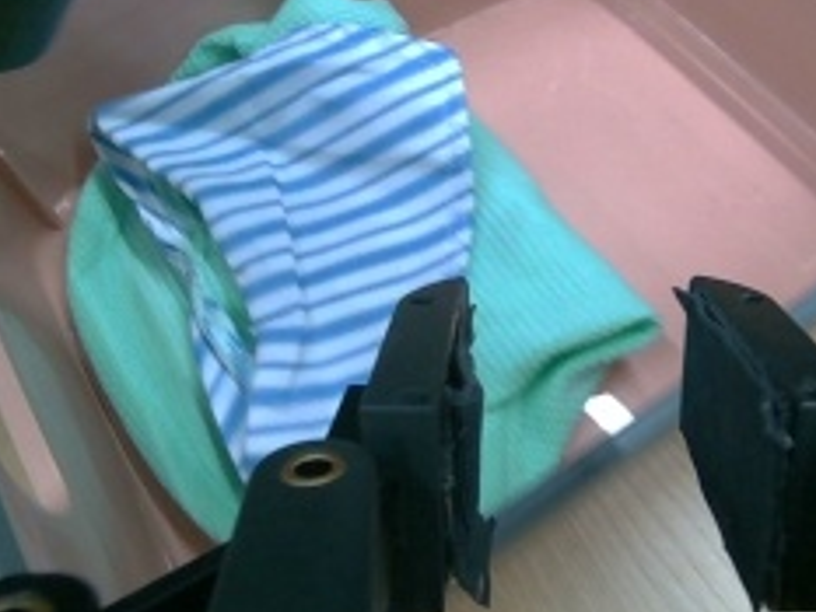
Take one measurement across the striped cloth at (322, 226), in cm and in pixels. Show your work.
Real size ≈ 8.5 cm
Edges: (183, 286), (466, 164)
Size in the image = √((466 − 183)² + (286 − 164)²) = 308 px
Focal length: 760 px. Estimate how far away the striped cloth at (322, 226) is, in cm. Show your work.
Distance from the camera = focal length × real size ÷ size in the image = 760 × 8.5 ÷ 308 = 21.0 cm
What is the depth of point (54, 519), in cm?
14.0
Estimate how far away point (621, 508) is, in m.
0.210
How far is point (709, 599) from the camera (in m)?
0.199
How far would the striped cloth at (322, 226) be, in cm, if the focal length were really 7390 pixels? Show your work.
Distance from the camera = focal length × real size ÷ size in the image = 7390 × 8.5 ÷ 308 = 203.9 cm
